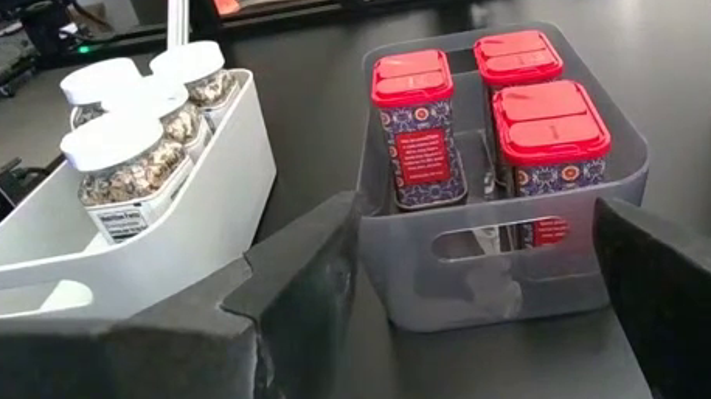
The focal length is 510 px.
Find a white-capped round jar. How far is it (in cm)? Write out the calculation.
Pixel: (193, 62)
Edges: (173, 48), (230, 98)
Apparent size = √((230 − 173)² + (98 − 48)²) = 76 px
Actual size ≈ 5.2 cm
Depth = focal length × actual size / apparent size = 510 × 5.2 / 76 = 34.9 cm
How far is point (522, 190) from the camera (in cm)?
23.8
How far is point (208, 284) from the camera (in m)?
0.066
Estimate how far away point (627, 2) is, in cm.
63.2
